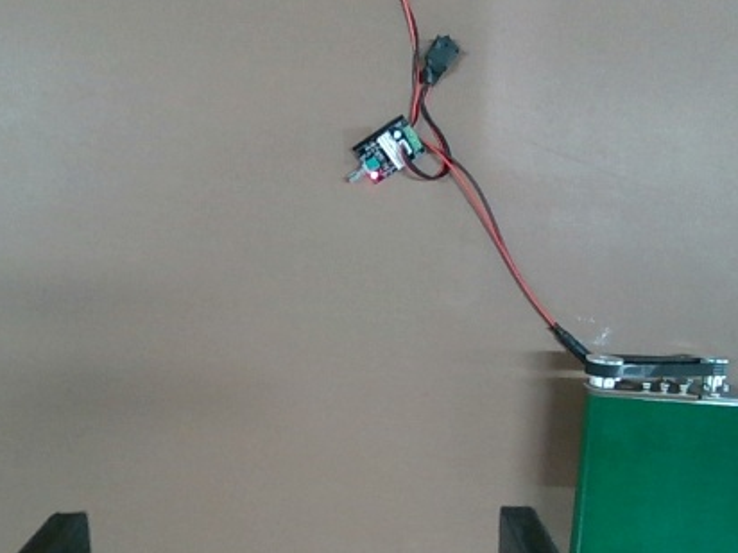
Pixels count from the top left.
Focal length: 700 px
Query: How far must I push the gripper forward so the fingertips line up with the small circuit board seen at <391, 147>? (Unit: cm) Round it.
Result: Roughly 40 centimeters
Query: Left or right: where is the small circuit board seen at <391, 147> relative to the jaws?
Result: Right
